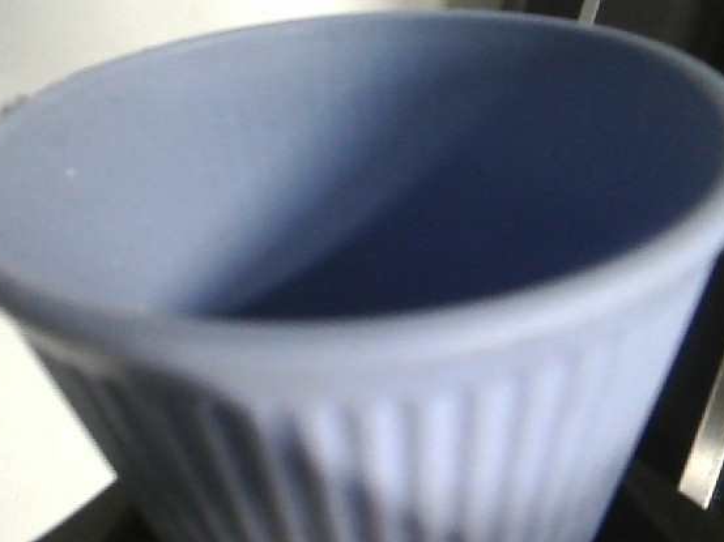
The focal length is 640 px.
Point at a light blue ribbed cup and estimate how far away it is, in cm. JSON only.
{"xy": [354, 280], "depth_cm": 13.0}
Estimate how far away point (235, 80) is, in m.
0.11
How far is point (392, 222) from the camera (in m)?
0.12
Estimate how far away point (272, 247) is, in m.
0.12
